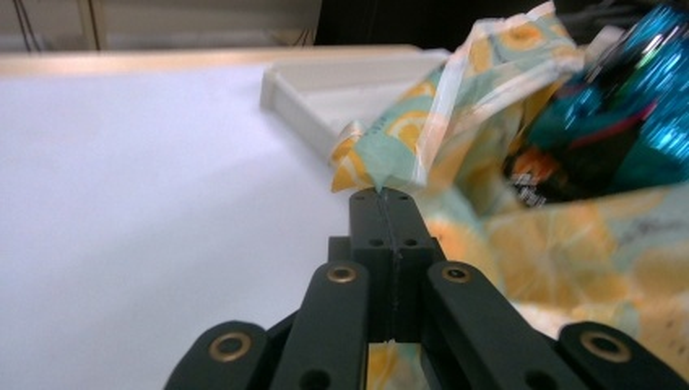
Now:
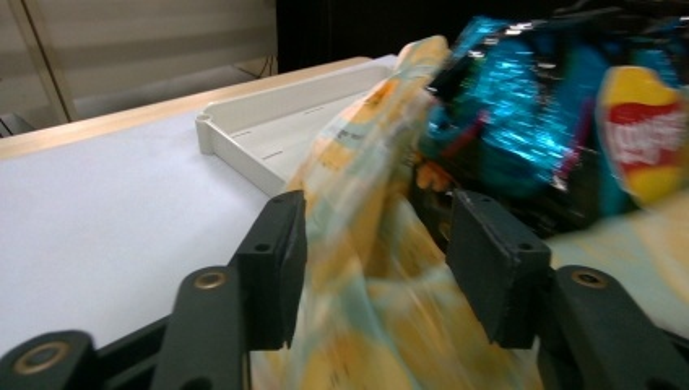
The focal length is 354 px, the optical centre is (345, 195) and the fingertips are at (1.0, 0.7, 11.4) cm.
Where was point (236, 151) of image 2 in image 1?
[302, 112]
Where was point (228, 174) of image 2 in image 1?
[287, 132]
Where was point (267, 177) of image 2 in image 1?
[328, 141]
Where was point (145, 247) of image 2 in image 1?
[206, 187]
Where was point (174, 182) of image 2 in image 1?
[235, 130]
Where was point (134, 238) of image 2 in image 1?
[196, 176]
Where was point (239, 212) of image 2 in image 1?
[296, 169]
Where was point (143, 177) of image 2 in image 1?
[205, 120]
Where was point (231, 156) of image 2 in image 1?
[294, 116]
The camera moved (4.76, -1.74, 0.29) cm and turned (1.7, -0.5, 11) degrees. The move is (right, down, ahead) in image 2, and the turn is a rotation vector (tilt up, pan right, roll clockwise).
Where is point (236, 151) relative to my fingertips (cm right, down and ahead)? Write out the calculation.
In image 1: (302, 112)
Lens distortion: small
With the camera's turn undone = (302, 112) rotated by (-1.7, 0.5, -11) degrees = (291, 132)
Shift in x = 291 − 236 = 55 px
Pixels from centre = 291 − 345 = -54 px
Depth = (focal length × move right − pixels from centre × move ahead) / shift = (354 × 4.76 − (-54) × 0.29) / 55 = (1685.04 − (-15.66)) / 55 = 1700.7 / 55 = 30.9 cm
Right of the camera = (x − centre x) × depth / focal length = (236 − 345) × 30.9 / 354 = -9.5 cm
Down from the camera = (y − centre y) × depth / focal length = (151 − 195) × 30.9 / 354 = -3.8 cm
Offset = (right, down, depth) − fingertips = (-9.5, -3.8, 30.9) − (1.0, 0.7, 11.4) = (-10.5, -4.5, 19.5) cm
Would closing now pinch that exact spot? no
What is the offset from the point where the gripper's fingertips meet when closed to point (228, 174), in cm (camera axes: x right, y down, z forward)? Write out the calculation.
In image 1: (287, 132)
Lens distortion: small
With the camera's turn undone = (287, 132) rotated by (-1.7, 0.5, -11) degrees = (281, 155)
Shift in x = 281 − 228 = 53 px
Pixels from centre = 281 − 345 = -64 px
Depth = (focal length × move right − pixels from centre × move ahead) / shift = (354 × 4.76 − (-64) × 0.29) / 53 = (1685.04 − (-18.56)) / 53 = 1703.6 / 53 = 32.1 cm
Right of the camera = (x − centre x) × depth / focal length = (228 − 345) × 32.1 / 354 = -10.6 cm
Down from the camera = (y − centre y) × depth / focal length = (174 − 195) × 32.1 / 354 = -1.9 cm
Offset = (right, down, depth) − fingertips = (-10.6, -1.9, 32.1) − (1.0, 0.7, 11.4) = (-11.6, -2.6, 20.7) cm
Would closing now pinch that exact spot? no
